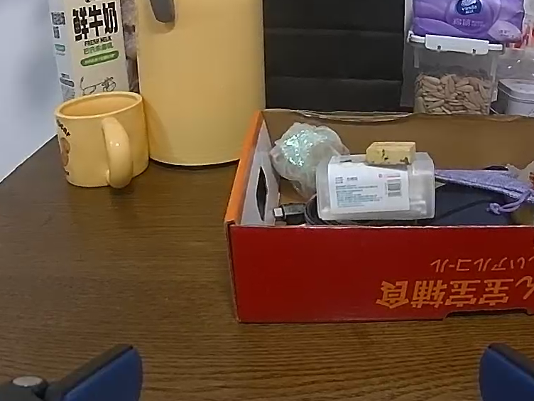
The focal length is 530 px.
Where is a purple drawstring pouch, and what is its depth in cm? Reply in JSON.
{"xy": [521, 188], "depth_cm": 35.8}
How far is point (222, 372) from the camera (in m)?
0.29
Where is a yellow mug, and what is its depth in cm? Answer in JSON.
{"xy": [100, 139], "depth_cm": 48.0}
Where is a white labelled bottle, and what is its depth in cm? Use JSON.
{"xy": [376, 188], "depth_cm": 36.0}
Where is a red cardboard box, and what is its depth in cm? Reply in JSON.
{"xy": [457, 276], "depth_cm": 30.6}
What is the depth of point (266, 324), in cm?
32.5
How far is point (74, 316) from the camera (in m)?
0.33
